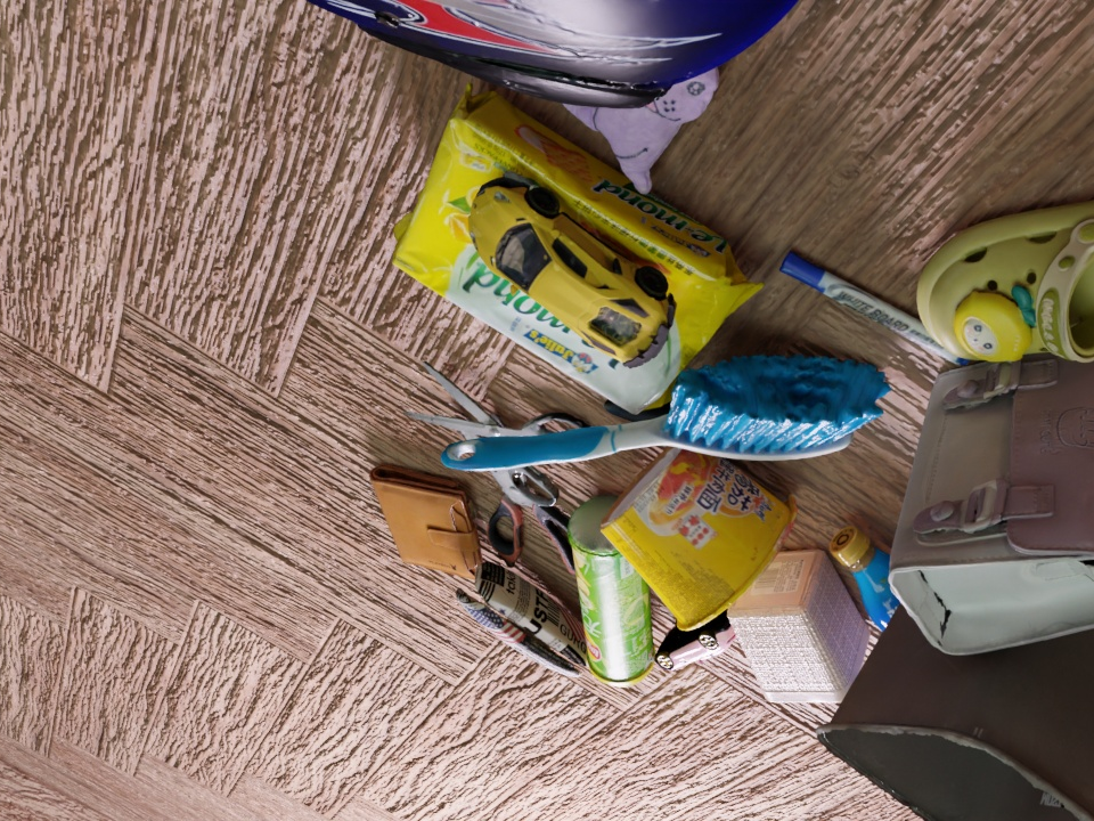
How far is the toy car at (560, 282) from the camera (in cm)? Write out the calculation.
Edge pixels: (472, 197), (667, 340)
Real size across the view: about 15.9 cm
Size in pixels = sqrt((667 - 472)^2 + (340 - 197)^2) = 242 px
Focal length: about 1050 px
Distance from the camera = focal length * real size / size in pixels = 1050 * 15.9 / 242 = 69.0 cm
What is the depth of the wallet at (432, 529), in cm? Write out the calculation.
Edge pixels: (372, 468), (473, 578)
Real size across the view: about 15.1 cm
Size in pixels = sqrt((473 - 372)^2 + (578 - 468)^2) = 149 px
Distance from the camera = focal length * real size / size in pixels = 1050 * 15.1 / 149 = 106.4 cm
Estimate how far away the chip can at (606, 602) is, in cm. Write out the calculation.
Edge pixels: (597, 494), (628, 686)
Real size across the view: about 18.6 cm
Size in pixels = sqrt((628 - 597)^2 + (686 - 494)^2) = 194 px
Distance from the camera = focal length * real size / size in pixels = 1050 * 18.6 / 194 = 100.7 cm
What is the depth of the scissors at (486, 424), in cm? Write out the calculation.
Edge pixels: (421, 365), (587, 424)
Real size across the view: about 15.6 cm
Size in pixels = sqrt((587 - 421)^2 + (424 - 365)^2) = 176 px
Distance from the camera = focal length * real size / size in pixels = 1050 * 15.6 / 176 = 93.1 cm
